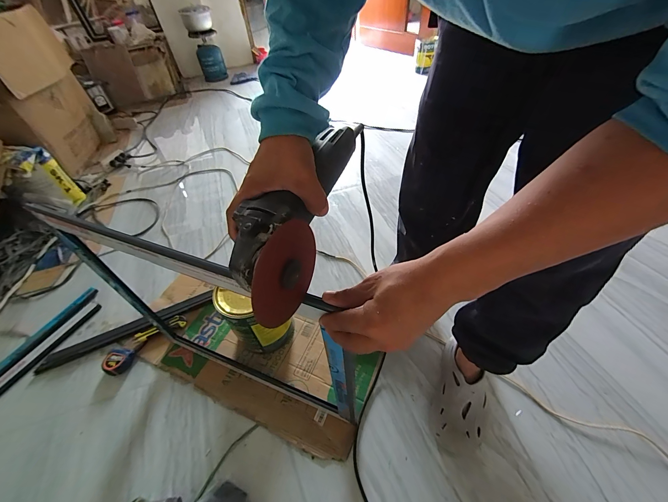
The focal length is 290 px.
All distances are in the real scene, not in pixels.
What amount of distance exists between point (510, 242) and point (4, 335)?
141.9cm

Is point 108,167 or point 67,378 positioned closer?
point 67,378

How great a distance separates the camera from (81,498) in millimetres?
614

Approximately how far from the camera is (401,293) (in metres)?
0.253

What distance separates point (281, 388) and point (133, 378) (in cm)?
42.0

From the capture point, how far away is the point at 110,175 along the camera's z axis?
1585 millimetres

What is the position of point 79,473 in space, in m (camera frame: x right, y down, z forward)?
(-0.580, 0.506, 0.650)

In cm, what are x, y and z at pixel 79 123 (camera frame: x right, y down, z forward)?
(-144.4, -72.4, 162.1)

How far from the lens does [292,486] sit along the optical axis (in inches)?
23.88

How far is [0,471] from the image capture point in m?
0.662

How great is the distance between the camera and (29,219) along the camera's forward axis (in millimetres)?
1196

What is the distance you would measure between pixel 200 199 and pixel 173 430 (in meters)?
0.977

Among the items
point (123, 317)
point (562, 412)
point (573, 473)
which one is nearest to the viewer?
point (573, 473)

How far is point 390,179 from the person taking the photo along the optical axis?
130.1cm

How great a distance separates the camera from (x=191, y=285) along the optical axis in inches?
38.76

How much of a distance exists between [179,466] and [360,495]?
1.347ft

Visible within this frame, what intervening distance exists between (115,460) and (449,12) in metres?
1.020

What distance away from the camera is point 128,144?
1.846 metres

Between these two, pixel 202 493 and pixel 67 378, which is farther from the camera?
pixel 67 378

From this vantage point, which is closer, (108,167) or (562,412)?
(562,412)

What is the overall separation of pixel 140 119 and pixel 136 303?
6.753 feet

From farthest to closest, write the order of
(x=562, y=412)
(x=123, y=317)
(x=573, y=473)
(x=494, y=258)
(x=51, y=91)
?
1. (x=51, y=91)
2. (x=123, y=317)
3. (x=562, y=412)
4. (x=573, y=473)
5. (x=494, y=258)

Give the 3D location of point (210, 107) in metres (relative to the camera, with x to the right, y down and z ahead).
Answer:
(-0.939, -1.089, 2.173)
